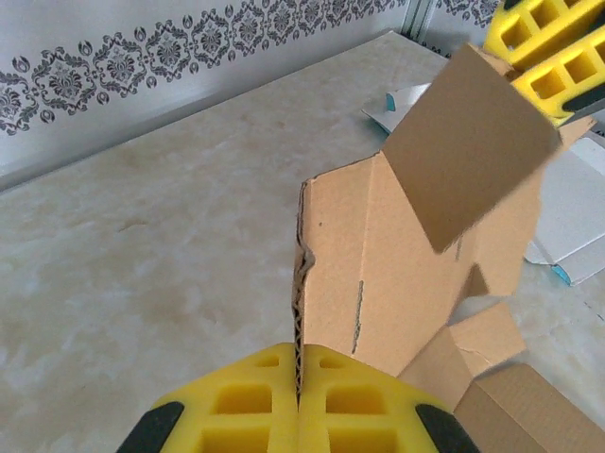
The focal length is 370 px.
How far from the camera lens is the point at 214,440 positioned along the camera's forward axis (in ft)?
0.195

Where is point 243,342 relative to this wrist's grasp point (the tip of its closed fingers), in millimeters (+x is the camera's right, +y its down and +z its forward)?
(-44, 57, 208)

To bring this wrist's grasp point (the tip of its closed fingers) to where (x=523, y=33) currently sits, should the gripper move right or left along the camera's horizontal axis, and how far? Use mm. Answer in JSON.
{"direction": "right", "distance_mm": 99}

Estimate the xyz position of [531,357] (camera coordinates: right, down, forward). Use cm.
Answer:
(20.3, 11.0, 31.7)

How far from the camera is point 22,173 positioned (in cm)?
39.5

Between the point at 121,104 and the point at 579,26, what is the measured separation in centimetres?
43.1

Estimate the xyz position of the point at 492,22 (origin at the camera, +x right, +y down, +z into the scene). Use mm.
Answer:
(89, -94, 166)

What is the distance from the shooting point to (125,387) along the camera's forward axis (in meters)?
0.271

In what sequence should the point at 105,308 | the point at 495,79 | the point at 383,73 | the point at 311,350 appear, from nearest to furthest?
the point at 311,350, the point at 495,79, the point at 105,308, the point at 383,73

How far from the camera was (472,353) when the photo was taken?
0.976 ft

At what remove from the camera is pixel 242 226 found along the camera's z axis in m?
0.374

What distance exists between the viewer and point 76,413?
0.258 m

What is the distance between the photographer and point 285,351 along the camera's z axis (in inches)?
3.38

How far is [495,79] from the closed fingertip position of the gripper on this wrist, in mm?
104

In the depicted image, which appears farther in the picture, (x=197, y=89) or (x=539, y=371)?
(x=197, y=89)

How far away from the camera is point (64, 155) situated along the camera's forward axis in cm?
41.9

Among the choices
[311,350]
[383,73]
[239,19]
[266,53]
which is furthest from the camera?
[383,73]

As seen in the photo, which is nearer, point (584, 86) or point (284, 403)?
point (284, 403)

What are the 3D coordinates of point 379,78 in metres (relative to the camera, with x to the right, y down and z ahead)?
(0.131, -0.238, 0.582)

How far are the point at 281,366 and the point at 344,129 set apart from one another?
1.465 ft

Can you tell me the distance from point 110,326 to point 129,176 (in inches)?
6.85

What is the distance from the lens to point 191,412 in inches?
2.41

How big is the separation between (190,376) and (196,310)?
5.5 cm

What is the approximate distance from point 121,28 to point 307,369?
0.430 m

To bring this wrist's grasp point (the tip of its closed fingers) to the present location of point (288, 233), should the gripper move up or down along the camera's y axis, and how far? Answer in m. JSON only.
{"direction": "up", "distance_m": 0.030}

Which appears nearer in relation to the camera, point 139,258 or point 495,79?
point 495,79

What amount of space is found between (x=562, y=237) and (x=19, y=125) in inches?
23.17
